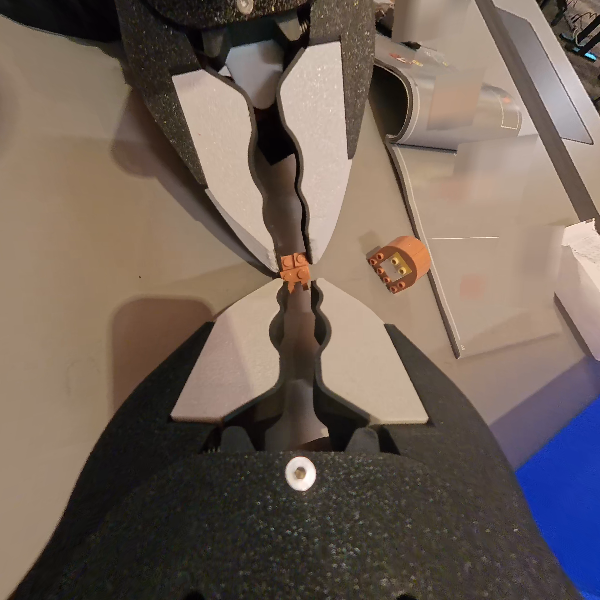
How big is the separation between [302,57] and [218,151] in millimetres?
48

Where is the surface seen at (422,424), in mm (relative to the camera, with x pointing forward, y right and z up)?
(63, 31, -31)

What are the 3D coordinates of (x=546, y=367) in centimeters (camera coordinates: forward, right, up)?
(20.7, 20.3, -5.6)

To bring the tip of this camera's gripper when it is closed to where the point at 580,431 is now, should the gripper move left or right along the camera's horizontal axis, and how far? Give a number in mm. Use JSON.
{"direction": "right", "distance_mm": 201}

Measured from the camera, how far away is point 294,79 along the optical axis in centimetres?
10.1

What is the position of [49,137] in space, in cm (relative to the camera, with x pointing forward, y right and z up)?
(14.1, -14.1, 9.1)

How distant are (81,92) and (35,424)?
18.8 cm

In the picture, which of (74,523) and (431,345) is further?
(431,345)

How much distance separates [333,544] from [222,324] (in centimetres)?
7.0

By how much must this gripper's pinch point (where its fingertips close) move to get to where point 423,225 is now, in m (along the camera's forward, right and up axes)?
(0.063, 0.102, 0.052)

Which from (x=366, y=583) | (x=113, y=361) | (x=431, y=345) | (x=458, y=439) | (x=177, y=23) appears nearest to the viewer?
(x=366, y=583)

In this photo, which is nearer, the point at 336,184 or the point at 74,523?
the point at 74,523

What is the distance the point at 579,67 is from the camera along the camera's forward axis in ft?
9.562

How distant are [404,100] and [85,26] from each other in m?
0.259

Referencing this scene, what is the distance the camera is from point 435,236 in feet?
0.682

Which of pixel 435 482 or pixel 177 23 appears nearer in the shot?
pixel 435 482

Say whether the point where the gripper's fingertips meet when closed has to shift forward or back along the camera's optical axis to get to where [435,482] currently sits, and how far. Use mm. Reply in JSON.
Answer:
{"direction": "back", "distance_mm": 95}

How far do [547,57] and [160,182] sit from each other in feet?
2.051

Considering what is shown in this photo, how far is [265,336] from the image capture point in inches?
3.50

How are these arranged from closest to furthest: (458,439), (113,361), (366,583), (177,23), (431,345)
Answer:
1. (366,583)
2. (458,439)
3. (177,23)
4. (113,361)
5. (431,345)

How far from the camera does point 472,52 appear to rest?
1.078 feet

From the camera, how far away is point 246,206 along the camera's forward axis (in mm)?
121

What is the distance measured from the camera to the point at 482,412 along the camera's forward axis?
0.176 m

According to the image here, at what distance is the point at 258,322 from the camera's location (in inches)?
3.73

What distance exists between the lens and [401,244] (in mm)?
160

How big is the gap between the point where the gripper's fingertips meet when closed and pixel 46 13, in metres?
0.228
